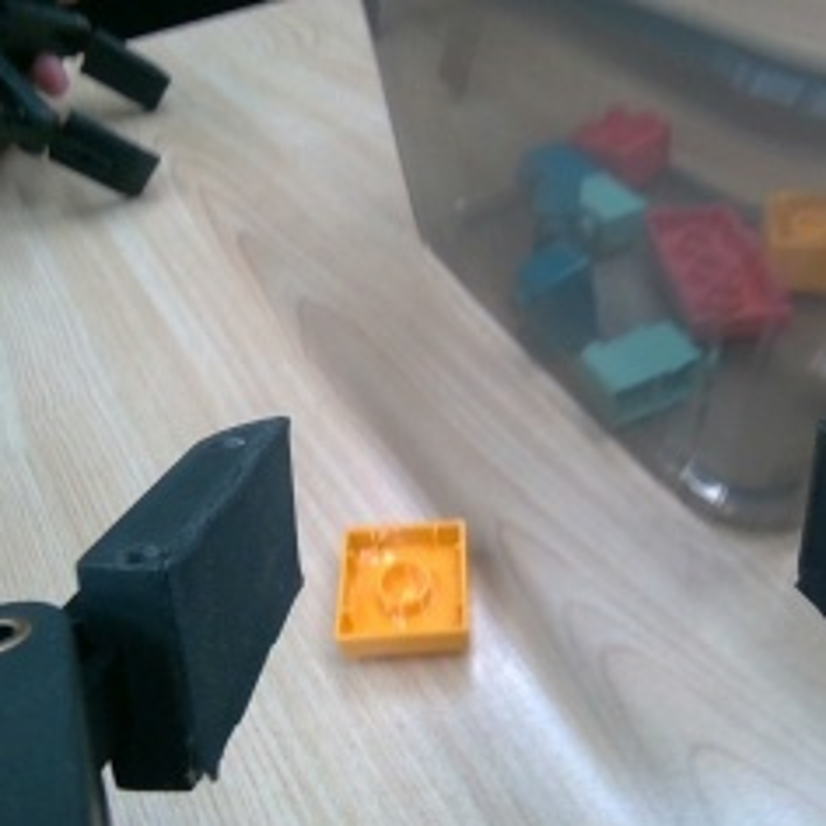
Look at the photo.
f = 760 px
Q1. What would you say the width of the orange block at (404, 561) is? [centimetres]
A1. 3.1 centimetres

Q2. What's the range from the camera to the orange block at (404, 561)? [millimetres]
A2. 192 millimetres

